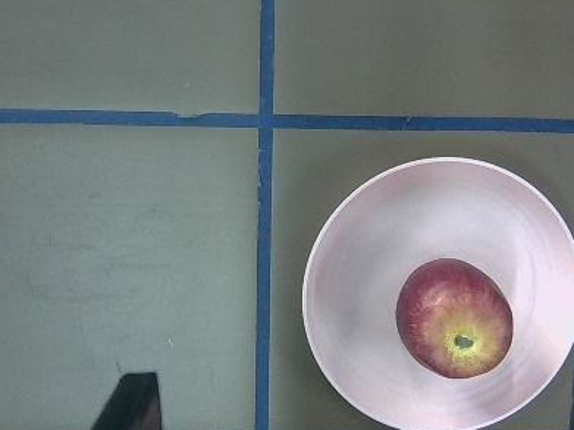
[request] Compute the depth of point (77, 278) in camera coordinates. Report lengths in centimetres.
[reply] Maybe 49.2 centimetres.
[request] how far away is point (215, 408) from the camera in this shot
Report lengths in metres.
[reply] Estimated at 0.506 metres.
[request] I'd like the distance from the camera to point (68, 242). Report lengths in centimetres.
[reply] About 48.9 centimetres.
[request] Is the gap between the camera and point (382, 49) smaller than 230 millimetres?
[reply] Nope.
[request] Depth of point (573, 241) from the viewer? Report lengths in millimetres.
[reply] Looks like 464 millimetres.
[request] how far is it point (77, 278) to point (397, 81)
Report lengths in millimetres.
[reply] The distance is about 265 millimetres.
